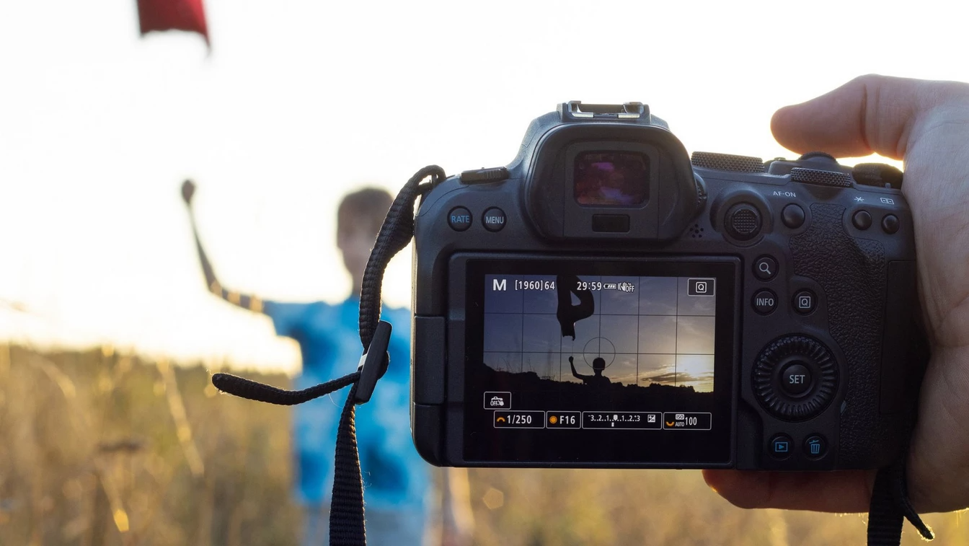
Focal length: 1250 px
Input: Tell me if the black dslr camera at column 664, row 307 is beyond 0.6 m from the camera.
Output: no
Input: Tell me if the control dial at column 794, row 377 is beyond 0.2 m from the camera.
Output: yes
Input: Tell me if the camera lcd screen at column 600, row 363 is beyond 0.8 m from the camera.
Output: no
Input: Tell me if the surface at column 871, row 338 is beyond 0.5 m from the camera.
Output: no
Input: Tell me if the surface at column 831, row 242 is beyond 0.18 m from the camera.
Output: yes
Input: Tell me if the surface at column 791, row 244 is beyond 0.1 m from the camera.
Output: yes
